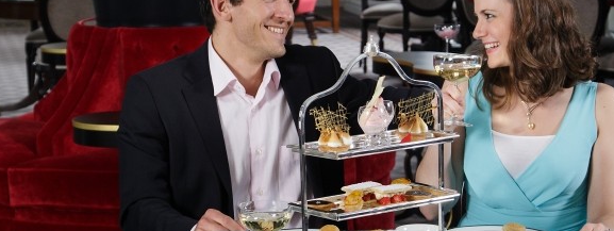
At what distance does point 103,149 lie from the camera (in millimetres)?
4983

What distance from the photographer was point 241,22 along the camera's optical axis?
3.02 m

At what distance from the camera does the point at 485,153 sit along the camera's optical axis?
3097mm

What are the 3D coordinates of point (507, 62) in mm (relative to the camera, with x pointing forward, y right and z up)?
(3025, 421, 112)

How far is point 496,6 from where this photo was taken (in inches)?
116

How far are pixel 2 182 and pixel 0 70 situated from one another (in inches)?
280

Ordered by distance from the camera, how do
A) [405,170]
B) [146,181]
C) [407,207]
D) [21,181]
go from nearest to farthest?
[407,207] → [146,181] → [21,181] → [405,170]

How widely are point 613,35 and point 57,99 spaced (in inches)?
195

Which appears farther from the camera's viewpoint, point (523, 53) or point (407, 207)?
point (523, 53)

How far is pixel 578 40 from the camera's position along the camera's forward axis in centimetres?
305

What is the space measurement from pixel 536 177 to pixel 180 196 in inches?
29.9

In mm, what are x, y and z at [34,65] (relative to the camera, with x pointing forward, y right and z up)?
(8710, -1665, 306)

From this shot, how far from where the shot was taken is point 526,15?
2.96 m

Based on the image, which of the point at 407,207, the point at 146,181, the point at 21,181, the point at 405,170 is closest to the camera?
the point at 407,207

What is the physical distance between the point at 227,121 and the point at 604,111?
2.64 ft

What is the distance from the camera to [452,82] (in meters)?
2.60

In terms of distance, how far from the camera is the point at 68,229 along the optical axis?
191 inches

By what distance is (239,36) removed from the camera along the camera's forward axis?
3.03 m

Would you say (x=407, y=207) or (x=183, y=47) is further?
(x=183, y=47)

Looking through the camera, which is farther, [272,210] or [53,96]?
[53,96]

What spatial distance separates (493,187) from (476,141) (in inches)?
4.3

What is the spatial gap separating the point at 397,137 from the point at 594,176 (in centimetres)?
81

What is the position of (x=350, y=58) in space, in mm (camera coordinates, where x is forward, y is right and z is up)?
(11746, 357, 470)
